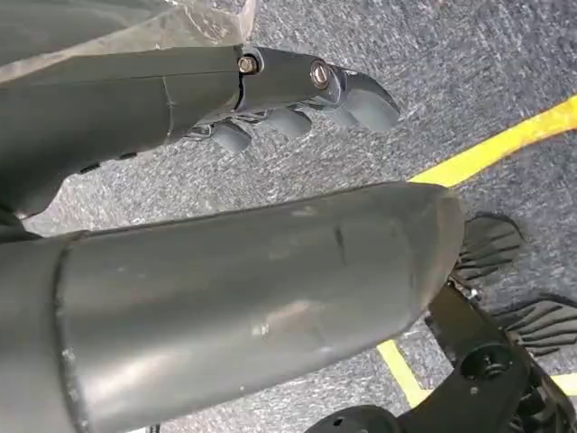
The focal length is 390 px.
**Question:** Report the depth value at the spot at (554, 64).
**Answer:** Around 0.487 m.

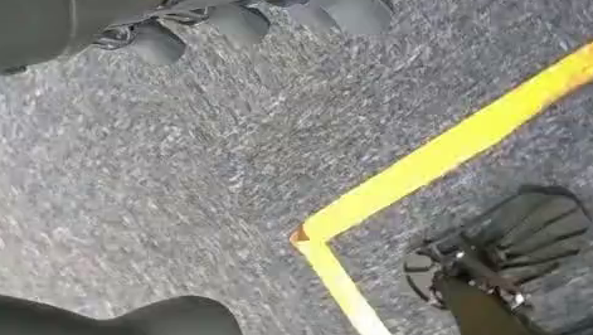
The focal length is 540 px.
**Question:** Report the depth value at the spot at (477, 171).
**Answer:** Around 0.630 m.

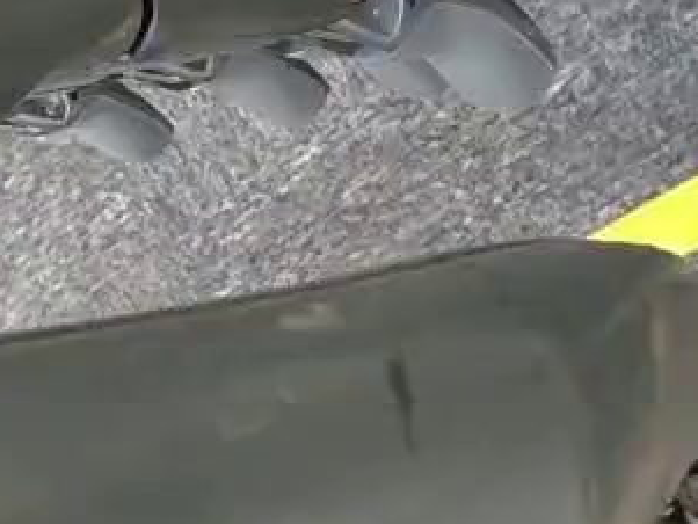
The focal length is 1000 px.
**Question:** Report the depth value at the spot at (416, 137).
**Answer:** Around 0.670 m.

